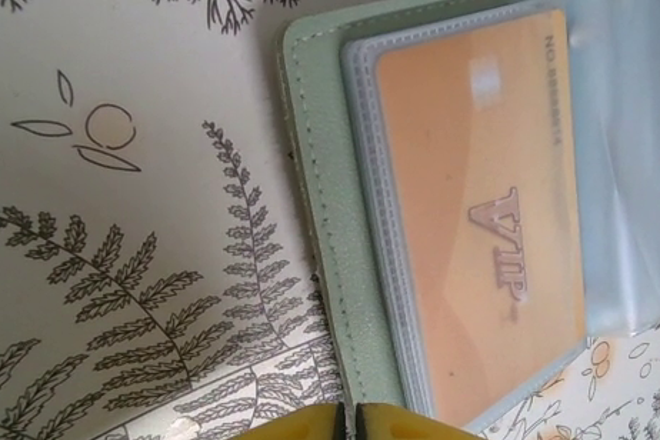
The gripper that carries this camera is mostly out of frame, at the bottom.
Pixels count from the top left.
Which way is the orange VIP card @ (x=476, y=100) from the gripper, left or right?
Right, no doubt.
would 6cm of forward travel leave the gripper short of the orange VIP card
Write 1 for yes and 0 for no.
0
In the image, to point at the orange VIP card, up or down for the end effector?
Up, in its own frame.
